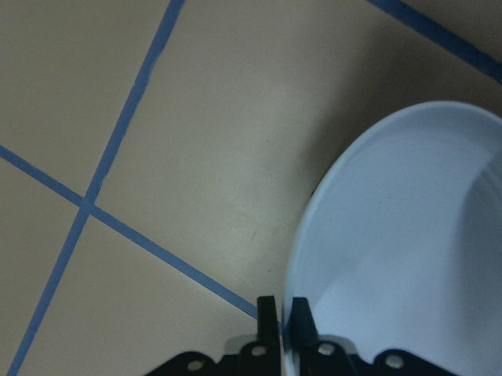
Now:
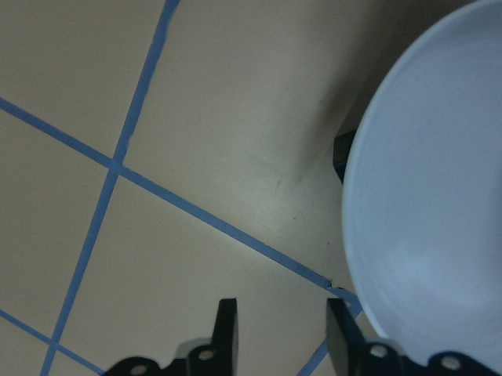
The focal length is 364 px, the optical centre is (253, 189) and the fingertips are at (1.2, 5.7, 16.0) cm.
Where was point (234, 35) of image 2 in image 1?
[217, 84]
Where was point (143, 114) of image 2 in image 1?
[119, 155]
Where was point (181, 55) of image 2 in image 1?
[163, 99]
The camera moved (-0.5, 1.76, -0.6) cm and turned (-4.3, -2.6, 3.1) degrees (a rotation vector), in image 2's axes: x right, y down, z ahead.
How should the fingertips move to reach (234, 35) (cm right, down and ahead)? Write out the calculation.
In image 1: (217, 84)
Lens distortion: small
With the camera's turn undone = (217, 84) rotated by (4.3, 2.6, -3.1) degrees = (226, 56)
Parallax in y = 56 - 35 = 21 px
Pixels from centre = 56 - 189 = -133 px
Depth = (focal length · move down - pixels from centre · move ahead) / parallax = (364 · 1.76 - (-133) · (-0.6)) / 21 = (640.64 - 79.8) / 21 = 560.84 / 21 = 26.7 cm
Right of the camera = (x - centre x) · depth / focal length = (234 - 253) · 26.7 / 364 = -1.4 cm
Down from the camera = (y - centre y) · depth / focal length = (35 - 189) · 26.7 / 364 = -11.3 cm
From the fingertips = (right, down, depth) - fingertips = (-1.4, -11.3, 26.7) - (1.2, 5.7, 16.0) = (-2.6, -17.0, 10.7) cm
Is that point where the fingertips would close? no
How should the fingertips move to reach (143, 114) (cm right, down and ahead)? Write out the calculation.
In image 1: (119, 155)
Lens distortion: small
With the camera's turn undone = (119, 155) rotated by (4.3, 2.6, -3.1) degrees = (134, 135)
Parallax in y = 135 - 114 = 21 px
Pixels from centre = 135 - 189 = -54 px
Depth = (focal length · move down - pixels from centre · move ahead) / parallax = (364 · 1.76 - (-54) · (-0.6)) / 21 = (640.64 - 32.4) / 21 = 608.24 / 21 = 29.0 cm
Right of the camera = (x - centre x) · depth / focal length = (143 - 253) · 29.0 / 364 = -8.8 cm
Down from the camera = (y - centre y) · depth / focal length = (114 - 189) · 29.0 / 364 = -6.0 cm
From the fingertips = (right, down, depth) - fingertips = (-8.8, -6.0, 29.0) - (1.2, 5.7, 16.0) = (-10.0, -11.7, 13.0) cm
Is that point where the fingertips would close? no
